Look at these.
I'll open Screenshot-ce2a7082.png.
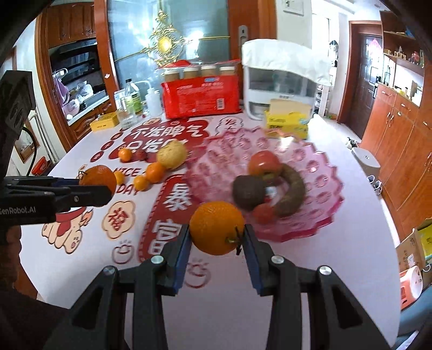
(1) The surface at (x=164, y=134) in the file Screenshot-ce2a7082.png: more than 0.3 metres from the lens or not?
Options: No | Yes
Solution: Yes
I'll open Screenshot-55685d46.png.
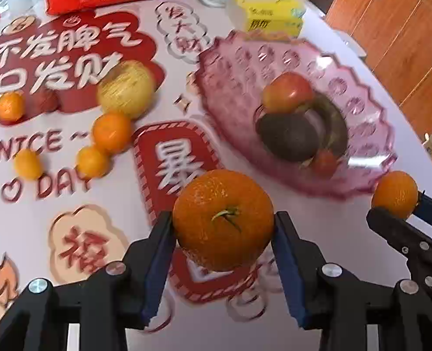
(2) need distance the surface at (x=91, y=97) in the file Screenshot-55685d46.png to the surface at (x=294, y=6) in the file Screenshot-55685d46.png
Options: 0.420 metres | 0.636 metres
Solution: 0.420 metres
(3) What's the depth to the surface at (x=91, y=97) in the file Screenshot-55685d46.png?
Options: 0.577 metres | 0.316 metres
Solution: 0.316 metres
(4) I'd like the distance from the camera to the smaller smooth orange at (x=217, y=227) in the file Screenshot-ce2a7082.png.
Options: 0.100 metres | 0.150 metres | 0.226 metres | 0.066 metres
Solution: 0.100 metres
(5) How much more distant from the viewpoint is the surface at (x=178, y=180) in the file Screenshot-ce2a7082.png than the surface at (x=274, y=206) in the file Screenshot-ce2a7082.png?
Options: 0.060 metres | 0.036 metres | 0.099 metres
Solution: 0.099 metres
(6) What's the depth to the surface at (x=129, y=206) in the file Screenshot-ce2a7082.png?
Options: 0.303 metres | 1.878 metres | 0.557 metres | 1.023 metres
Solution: 0.303 metres
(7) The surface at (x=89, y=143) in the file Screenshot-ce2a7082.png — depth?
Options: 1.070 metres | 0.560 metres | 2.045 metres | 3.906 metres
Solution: 0.560 metres
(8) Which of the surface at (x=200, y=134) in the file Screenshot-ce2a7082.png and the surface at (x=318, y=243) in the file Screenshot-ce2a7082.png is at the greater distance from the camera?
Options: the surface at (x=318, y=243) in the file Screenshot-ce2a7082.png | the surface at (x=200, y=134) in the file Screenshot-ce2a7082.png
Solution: the surface at (x=200, y=134) in the file Screenshot-ce2a7082.png
